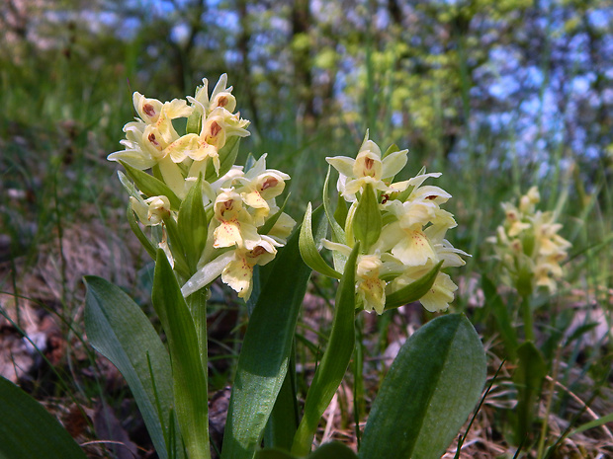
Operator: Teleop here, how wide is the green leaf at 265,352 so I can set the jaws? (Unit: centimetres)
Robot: ~1.4 cm
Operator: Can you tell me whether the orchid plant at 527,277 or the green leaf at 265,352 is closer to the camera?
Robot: the green leaf
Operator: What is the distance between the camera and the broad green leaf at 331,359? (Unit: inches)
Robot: ~7.8 in
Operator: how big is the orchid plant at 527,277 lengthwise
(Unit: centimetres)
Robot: ~13.4 cm
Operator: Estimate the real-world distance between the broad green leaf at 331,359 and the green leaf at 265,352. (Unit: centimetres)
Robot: ~2.6 cm
